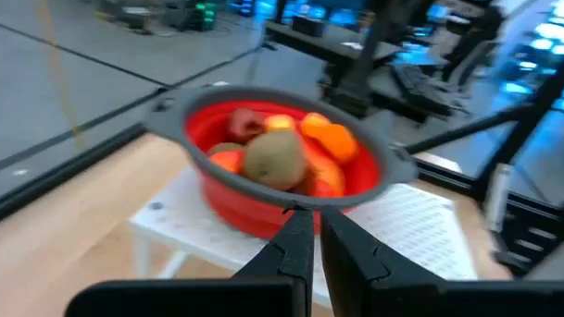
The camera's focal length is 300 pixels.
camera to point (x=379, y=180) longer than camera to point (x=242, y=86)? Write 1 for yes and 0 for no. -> 0
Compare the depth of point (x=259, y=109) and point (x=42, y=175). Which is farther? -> point (x=42, y=175)
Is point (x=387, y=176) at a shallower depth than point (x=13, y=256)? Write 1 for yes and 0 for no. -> 1
